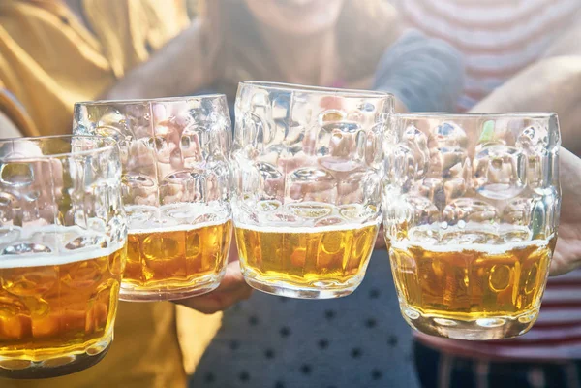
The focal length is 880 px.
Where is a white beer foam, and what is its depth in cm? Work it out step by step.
Pixel: (469, 245)
Endpoints: (391, 245), (548, 243)
Apparent size = √((548 − 391)² + (245 − 243)²) = 157 px
Real size ≈ 8.9 cm
Depth = focal length × real size ÷ apparent size = 880 × 8.9 ÷ 157 = 49.9 cm
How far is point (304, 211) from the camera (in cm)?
53.1
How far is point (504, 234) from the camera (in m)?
0.505
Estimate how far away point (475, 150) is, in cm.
49.5
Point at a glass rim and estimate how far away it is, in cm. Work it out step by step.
Pixel: (476, 115)
Endpoints: (393, 115), (556, 115)
Apparent size = 556 − 393 = 163 px
Real size ≈ 9.2 cm
Depth = focal length × real size ÷ apparent size = 880 × 9.2 ÷ 163 = 49.7 cm
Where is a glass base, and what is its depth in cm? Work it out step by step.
Pixel: (471, 326)
Endpoints: (408, 323), (532, 326)
Apparent size = √((532 − 408)² + (326 − 323)²) = 124 px
Real size ≈ 7.3 cm
Depth = focal length × real size ÷ apparent size = 880 × 7.3 ÷ 124 = 51.8 cm
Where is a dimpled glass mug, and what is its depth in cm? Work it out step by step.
Pixel: (471, 220)
Endpoints: (467, 339), (474, 115)
Apparent size = √((474 − 467)² + (339 − 115)²) = 224 px
Real size ≈ 12.8 cm
Depth = focal length × real size ÷ apparent size = 880 × 12.8 ÷ 224 = 50.3 cm
